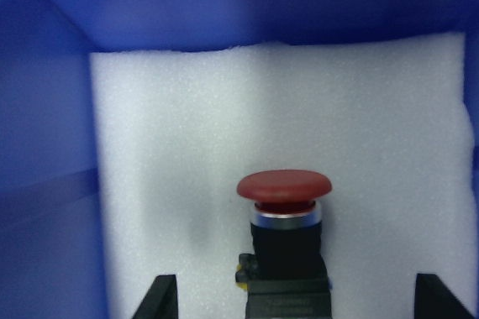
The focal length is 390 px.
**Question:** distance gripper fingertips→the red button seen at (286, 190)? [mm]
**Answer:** approx. 42 mm

